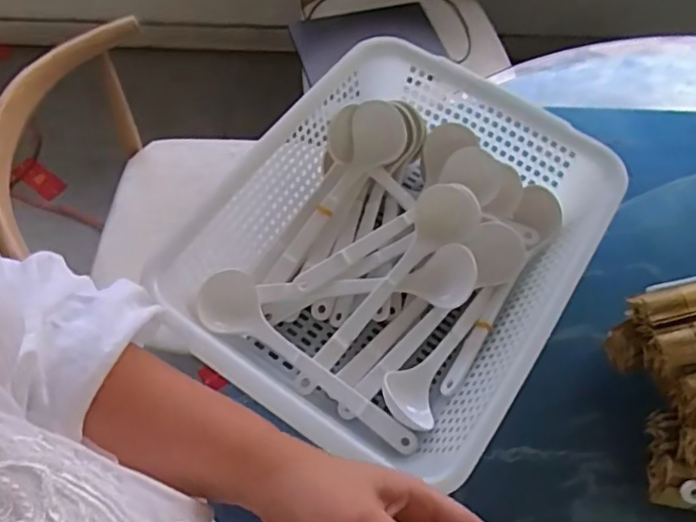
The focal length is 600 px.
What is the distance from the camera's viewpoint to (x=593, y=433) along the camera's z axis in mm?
635

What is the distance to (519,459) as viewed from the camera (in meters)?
0.621

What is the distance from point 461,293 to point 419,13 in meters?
1.003

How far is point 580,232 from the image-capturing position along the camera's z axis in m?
0.645

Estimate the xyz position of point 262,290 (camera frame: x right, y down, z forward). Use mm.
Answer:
(-93, 32, 660)

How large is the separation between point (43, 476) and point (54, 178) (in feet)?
5.792

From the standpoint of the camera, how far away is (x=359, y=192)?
0.712 metres

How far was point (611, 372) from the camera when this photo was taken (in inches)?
25.99

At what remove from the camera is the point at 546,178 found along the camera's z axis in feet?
2.333

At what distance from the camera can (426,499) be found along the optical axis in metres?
0.333

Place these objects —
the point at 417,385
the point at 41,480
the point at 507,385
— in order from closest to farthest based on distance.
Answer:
1. the point at 41,480
2. the point at 507,385
3. the point at 417,385

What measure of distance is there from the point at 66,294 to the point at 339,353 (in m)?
0.320

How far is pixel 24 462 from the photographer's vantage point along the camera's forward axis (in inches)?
8.31

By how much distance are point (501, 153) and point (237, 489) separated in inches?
20.76

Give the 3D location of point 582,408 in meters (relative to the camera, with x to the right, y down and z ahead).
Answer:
(0.253, 0.159, 0.650)

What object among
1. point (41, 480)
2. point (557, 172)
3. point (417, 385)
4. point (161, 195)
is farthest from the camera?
point (161, 195)

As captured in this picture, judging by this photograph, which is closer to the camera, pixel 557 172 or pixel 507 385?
pixel 507 385

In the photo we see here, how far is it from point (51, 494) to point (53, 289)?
0.181m

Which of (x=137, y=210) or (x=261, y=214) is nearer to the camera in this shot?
(x=261, y=214)

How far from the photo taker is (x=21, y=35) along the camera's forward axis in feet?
6.499

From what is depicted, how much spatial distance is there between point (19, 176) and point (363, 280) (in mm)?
1574

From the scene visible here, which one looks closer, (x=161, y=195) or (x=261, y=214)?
(x=261, y=214)

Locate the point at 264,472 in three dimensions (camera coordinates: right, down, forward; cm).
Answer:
(-4.6, 11.5, 32.9)
